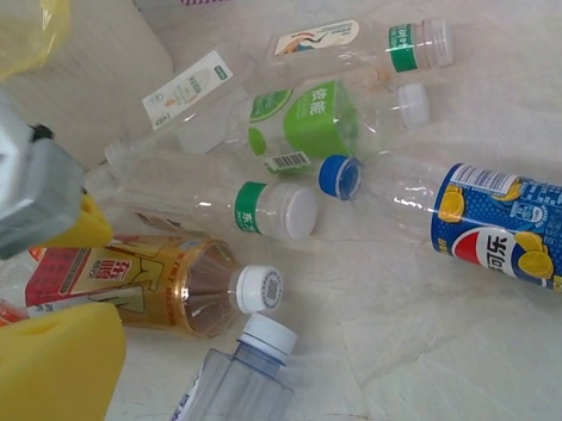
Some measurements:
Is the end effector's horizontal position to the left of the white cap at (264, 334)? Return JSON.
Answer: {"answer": false}
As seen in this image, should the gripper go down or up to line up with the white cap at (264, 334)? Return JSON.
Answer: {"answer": "down"}
